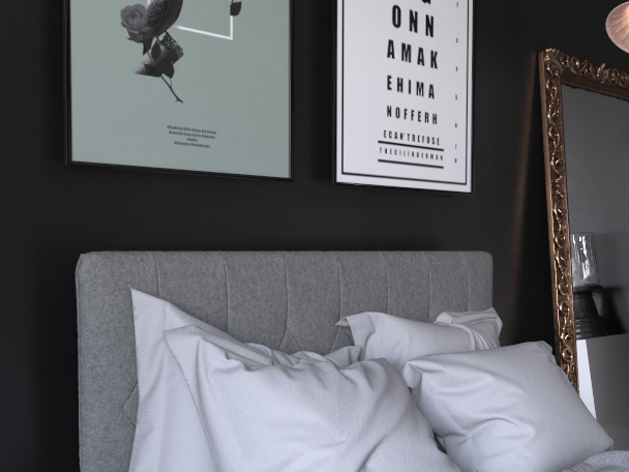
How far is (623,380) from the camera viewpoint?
4318mm

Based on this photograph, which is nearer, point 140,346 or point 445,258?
point 140,346

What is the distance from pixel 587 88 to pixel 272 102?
1.97 metres

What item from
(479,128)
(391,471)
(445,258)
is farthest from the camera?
(479,128)

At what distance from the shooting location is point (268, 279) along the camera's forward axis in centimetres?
274

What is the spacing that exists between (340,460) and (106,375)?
0.66 metres

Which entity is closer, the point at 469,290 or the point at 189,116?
the point at 189,116

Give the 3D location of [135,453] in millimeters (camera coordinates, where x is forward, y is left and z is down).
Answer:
(2319, 453, 550)

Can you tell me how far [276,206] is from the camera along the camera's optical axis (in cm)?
299

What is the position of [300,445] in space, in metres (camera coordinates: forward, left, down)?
(2.14, 0.03, 0.49)

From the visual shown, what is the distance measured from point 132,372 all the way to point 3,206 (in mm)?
525

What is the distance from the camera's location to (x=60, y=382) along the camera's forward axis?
245 centimetres

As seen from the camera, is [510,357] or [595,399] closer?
[510,357]

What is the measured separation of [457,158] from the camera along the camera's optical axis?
3.57 m

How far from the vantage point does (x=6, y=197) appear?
236 cm

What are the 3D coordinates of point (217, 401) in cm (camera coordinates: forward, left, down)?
(224, 24, 40)

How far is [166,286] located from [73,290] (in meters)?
0.24

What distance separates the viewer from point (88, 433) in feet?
7.72

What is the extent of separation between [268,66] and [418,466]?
1.34 metres

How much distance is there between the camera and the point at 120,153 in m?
2.53

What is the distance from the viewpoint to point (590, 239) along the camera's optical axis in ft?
13.8

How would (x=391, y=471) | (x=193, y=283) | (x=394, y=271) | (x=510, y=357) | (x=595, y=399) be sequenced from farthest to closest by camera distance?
(x=595, y=399), (x=394, y=271), (x=510, y=357), (x=193, y=283), (x=391, y=471)

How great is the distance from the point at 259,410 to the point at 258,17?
1281mm
